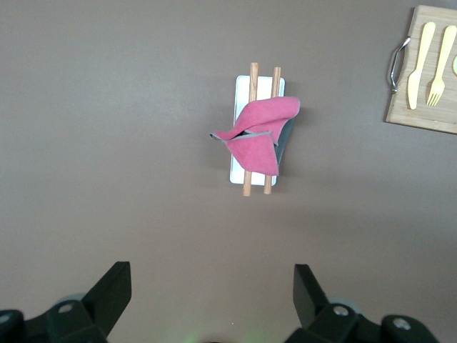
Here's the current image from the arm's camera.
1. Tell me the horizontal and vertical moves to align the end effector with the cloth at (257, 131).
right: 5.8 cm, up: 11.0 cm
